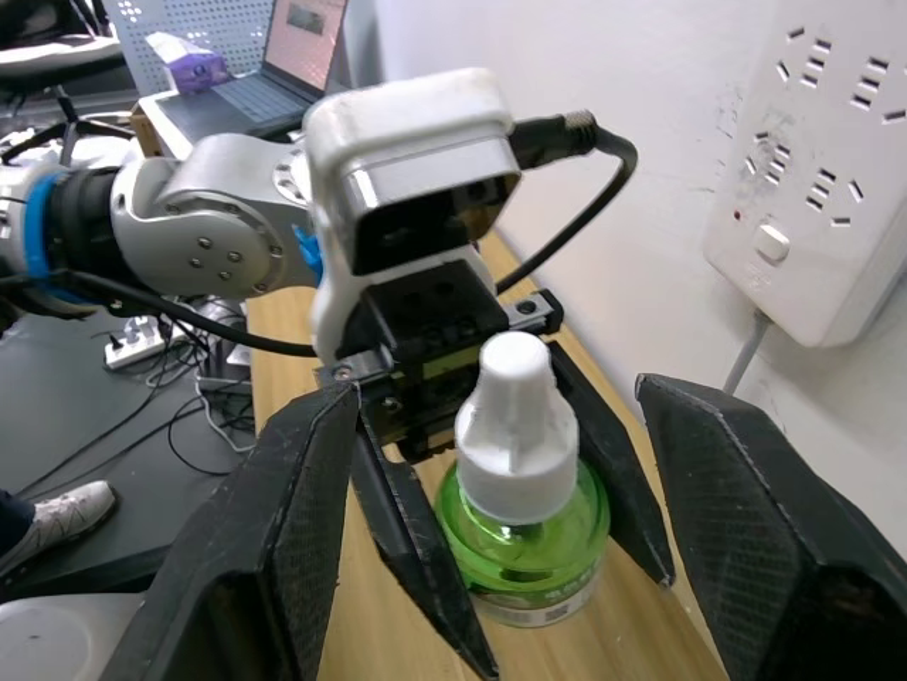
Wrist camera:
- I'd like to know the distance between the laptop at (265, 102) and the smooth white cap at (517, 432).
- 1016mm
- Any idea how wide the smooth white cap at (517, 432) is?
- 26mm
